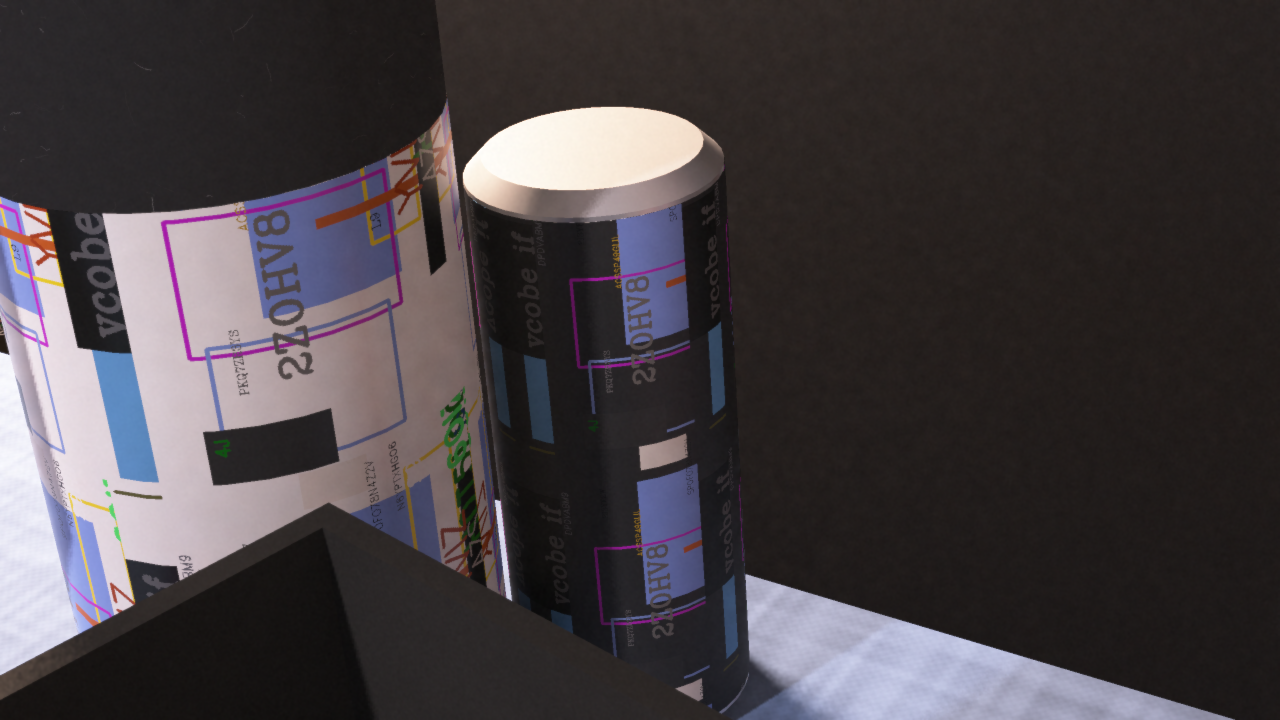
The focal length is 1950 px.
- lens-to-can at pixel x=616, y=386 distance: 38.8 cm
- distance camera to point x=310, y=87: 32.1 cm
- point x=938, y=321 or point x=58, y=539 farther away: point x=938, y=321
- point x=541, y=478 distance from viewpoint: 40.3 cm
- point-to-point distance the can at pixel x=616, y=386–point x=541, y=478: 2.9 cm
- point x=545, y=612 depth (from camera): 42.1 cm
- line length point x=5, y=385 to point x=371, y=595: 35.6 cm
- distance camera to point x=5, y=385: 61.2 cm
